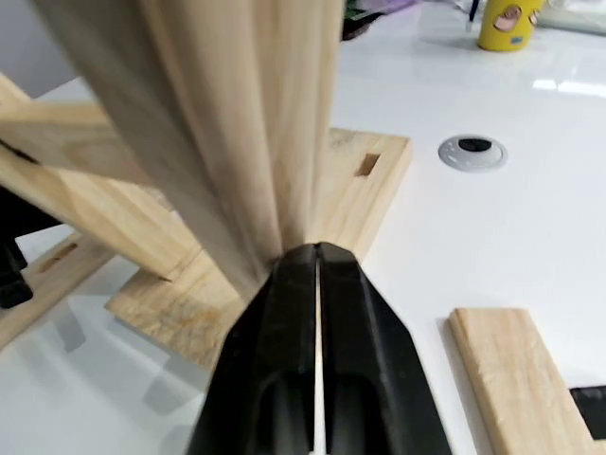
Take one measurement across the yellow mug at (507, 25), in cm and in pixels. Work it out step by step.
Real span ≈ 7.1 cm
Edge pixels: (482, 25), (535, 25)
Span in pixels = 535 − 482 = 53 px
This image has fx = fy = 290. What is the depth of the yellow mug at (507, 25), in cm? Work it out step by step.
Depth = focal length × real span / span in pixels = 290 × 7.1 / 53 = 38.8 cm
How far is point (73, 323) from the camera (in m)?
0.211
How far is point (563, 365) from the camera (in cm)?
15.0
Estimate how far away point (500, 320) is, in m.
0.154
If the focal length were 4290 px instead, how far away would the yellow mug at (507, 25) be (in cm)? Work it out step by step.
Depth = focal length × real span / span in pixels = 4290 × 7.1 / 53 = 574.7 cm
